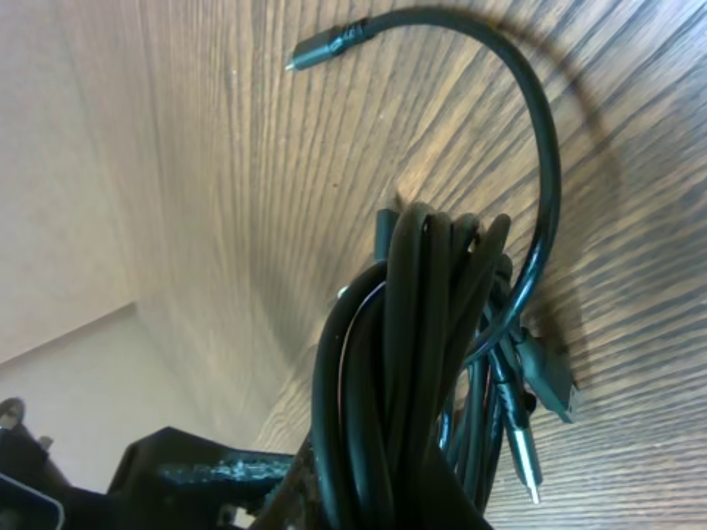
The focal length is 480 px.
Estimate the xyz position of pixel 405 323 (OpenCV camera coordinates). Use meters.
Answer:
(0.008, 0.009, 0.074)

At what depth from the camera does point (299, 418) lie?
1.485 ft

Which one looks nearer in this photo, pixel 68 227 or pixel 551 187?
pixel 551 187

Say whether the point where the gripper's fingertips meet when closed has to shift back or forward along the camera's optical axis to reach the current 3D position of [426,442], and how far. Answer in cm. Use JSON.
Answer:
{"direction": "back", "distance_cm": 2.4}

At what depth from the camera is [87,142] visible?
1.877ft

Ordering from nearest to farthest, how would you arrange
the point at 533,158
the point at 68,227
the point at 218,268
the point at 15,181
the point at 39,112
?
1. the point at 533,158
2. the point at 218,268
3. the point at 39,112
4. the point at 15,181
5. the point at 68,227

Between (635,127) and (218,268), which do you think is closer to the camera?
(635,127)

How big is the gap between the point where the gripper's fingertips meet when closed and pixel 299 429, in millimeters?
399

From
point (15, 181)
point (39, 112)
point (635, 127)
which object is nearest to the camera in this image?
point (635, 127)

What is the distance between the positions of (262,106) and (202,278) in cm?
28.2

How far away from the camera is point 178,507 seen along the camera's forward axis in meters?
0.207

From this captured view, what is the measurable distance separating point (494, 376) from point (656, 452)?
0.215ft

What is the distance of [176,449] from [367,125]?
0.502 feet

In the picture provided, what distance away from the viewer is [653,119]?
0.107 m

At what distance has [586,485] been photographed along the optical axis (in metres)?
0.185

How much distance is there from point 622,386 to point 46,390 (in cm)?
101.3

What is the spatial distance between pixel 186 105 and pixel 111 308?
2.370 ft

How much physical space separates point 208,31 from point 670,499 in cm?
28.9

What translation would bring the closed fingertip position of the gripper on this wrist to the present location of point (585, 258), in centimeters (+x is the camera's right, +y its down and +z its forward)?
(6.3, -3.6, 4.4)

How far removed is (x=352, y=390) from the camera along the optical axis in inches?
2.71

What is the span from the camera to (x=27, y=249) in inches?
25.95

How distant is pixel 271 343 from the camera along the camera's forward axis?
41.1 cm

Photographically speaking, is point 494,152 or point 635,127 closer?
point 635,127

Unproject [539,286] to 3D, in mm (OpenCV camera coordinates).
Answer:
(63, 7, 157)

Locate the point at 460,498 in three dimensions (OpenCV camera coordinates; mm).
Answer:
(14, 31, 63)

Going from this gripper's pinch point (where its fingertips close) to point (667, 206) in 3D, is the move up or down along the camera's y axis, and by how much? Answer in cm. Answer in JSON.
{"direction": "up", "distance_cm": 4.9}

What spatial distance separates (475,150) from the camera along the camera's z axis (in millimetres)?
152
